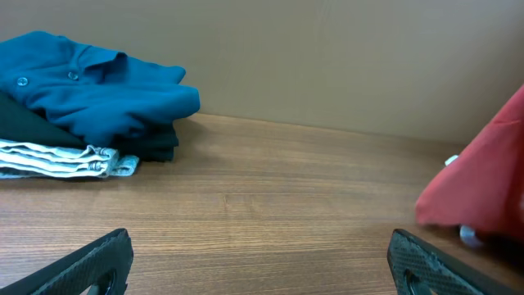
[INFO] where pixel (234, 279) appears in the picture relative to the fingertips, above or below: below
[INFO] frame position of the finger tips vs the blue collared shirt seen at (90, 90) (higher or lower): lower
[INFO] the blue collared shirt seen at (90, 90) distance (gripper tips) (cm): 37.4
